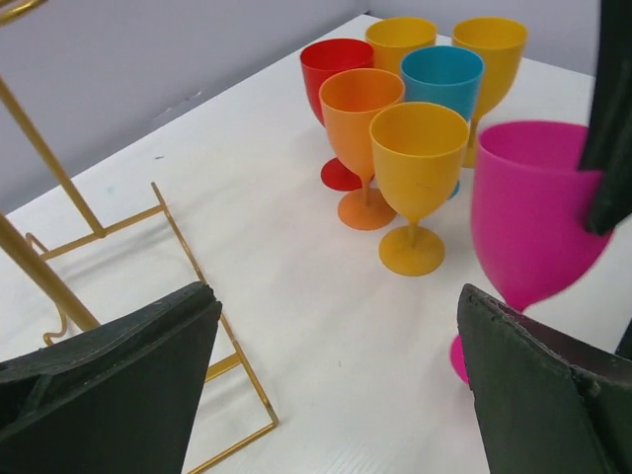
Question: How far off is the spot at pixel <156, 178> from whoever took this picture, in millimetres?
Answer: about 634 millimetres

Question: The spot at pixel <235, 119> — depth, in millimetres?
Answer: about 711 millimetres

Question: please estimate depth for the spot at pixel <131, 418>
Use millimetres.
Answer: about 96 millimetres

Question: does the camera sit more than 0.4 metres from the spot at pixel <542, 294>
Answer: nope

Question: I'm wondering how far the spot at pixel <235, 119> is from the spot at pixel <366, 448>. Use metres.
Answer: about 0.541 metres

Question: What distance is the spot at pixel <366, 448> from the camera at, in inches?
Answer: about 14.0 inches

